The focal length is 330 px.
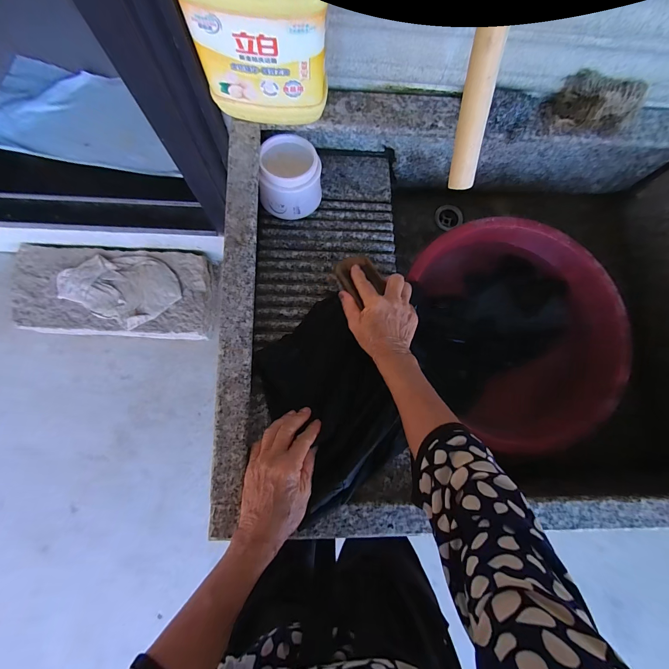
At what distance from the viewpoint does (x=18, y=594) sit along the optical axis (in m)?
1.085

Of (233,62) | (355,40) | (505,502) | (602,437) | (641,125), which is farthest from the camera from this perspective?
(602,437)

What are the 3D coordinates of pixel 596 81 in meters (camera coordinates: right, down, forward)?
(0.349, -0.337, 0.435)

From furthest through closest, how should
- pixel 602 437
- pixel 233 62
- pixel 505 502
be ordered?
pixel 602 437, pixel 233 62, pixel 505 502

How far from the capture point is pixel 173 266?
1.057 metres

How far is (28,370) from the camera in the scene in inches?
43.72

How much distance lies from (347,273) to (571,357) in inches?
15.47

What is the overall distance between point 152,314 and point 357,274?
0.838 m

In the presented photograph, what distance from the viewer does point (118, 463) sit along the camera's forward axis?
109.8cm

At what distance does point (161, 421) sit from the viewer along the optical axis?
114.4 centimetres

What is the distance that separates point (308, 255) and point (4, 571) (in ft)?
4.934

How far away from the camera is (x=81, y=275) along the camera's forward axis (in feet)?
3.367

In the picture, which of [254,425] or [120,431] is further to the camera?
[120,431]

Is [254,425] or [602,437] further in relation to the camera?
[602,437]

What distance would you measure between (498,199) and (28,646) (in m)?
1.938

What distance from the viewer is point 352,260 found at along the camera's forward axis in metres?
0.475

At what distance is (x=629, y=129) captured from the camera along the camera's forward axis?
0.483 m

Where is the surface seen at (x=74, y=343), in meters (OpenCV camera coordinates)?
(-0.875, 0.032, 1.100)

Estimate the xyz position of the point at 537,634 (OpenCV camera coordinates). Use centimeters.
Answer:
(11.4, 16.8, 18.3)

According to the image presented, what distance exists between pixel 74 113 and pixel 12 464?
113.0 cm

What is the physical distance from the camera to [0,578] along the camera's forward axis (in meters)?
1.081

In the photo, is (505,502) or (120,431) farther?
(120,431)

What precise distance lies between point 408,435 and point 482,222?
38.8 cm
